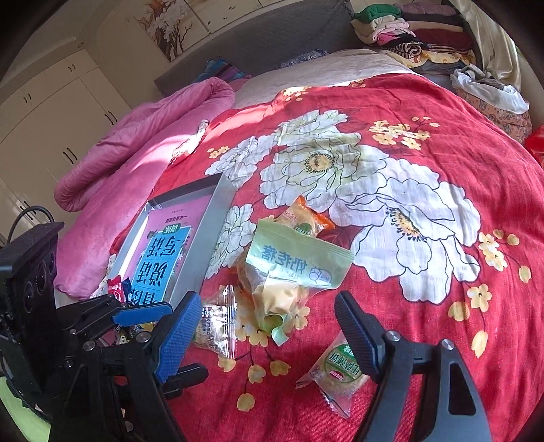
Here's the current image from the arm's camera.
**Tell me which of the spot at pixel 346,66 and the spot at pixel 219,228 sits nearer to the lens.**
the spot at pixel 219,228

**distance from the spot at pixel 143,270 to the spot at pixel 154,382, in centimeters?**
30.6 cm

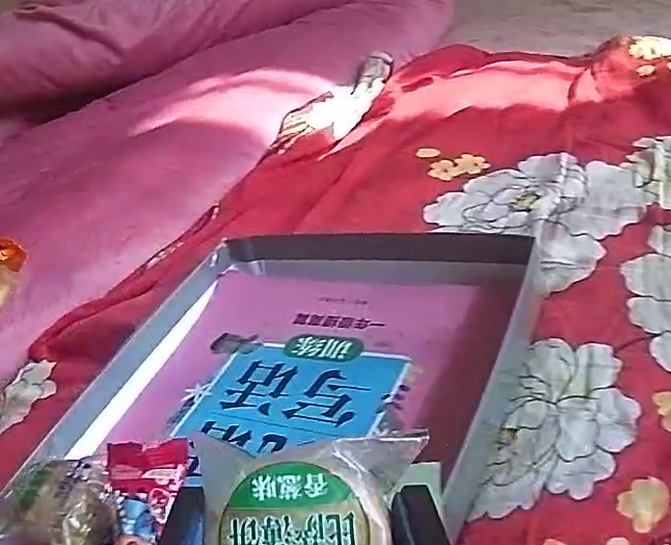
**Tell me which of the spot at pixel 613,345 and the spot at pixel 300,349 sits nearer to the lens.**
the spot at pixel 613,345

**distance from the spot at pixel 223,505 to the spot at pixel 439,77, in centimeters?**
64.8 cm

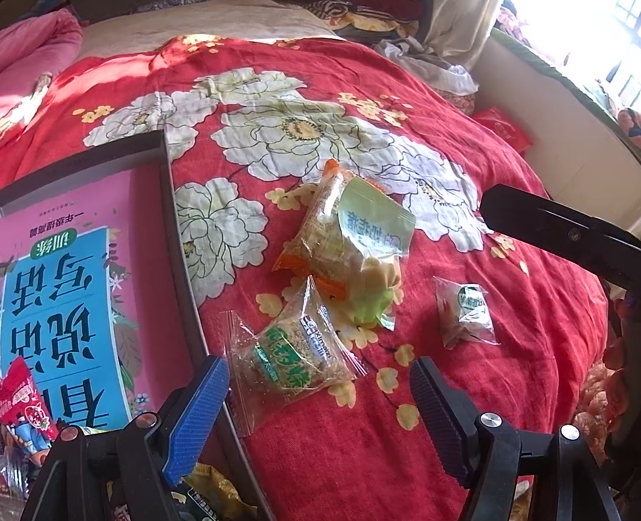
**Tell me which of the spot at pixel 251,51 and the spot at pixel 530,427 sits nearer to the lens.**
the spot at pixel 530,427

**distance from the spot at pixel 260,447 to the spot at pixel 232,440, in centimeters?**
3.1 cm

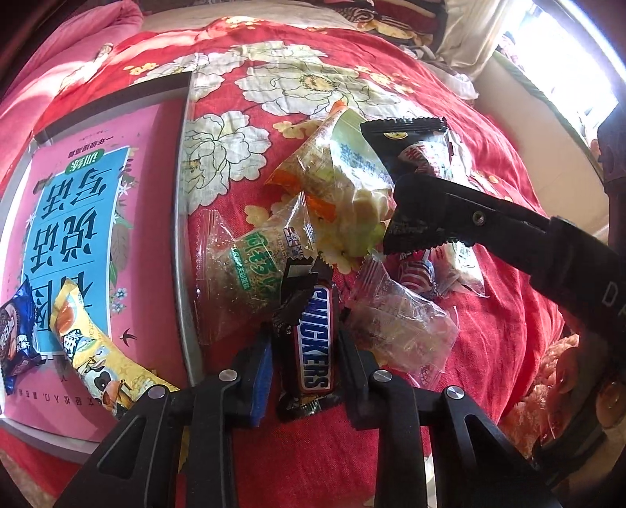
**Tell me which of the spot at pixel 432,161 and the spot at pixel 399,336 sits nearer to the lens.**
the spot at pixel 432,161

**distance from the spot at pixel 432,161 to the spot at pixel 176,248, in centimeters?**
12.1 cm

